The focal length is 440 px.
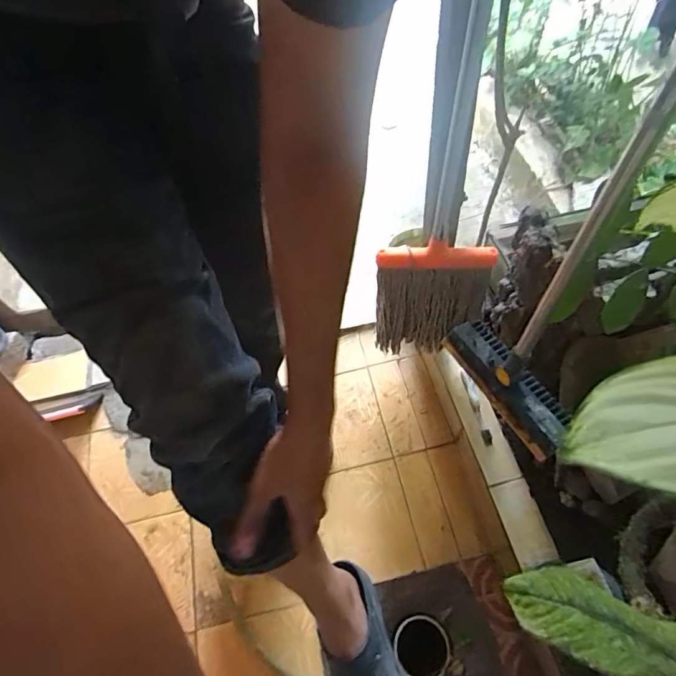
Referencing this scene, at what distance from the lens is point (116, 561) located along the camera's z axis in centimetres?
21.6

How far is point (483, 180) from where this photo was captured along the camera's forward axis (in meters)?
1.605

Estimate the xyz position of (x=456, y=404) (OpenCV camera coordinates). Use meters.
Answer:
(0.273, 0.152, 1.020)

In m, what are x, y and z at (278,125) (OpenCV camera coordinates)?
(-0.043, -0.155, 0.324)

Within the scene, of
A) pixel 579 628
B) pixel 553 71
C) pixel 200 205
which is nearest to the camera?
pixel 579 628

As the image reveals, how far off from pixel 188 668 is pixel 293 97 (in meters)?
0.349

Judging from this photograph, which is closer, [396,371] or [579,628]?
[579,628]

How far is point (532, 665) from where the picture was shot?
0.830m

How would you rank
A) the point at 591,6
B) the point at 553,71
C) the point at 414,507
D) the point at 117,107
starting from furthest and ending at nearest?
the point at 553,71 > the point at 591,6 > the point at 414,507 > the point at 117,107

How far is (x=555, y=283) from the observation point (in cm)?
46.2

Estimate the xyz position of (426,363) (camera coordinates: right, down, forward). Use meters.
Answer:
(0.233, 0.067, 1.172)

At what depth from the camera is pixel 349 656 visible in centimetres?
58.9

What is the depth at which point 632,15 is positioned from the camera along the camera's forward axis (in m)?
1.220

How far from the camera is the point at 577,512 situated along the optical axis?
862mm

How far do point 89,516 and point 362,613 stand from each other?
54.7 cm

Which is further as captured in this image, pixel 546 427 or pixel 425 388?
pixel 425 388

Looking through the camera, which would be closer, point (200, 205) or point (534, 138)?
point (200, 205)

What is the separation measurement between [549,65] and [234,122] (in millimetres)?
1437

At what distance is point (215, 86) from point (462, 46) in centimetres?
28.6

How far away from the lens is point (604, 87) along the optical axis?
1.337 metres

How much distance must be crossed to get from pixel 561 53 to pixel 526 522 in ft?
4.774

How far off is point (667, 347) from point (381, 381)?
0.620 meters

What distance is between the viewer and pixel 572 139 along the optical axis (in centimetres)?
132.4
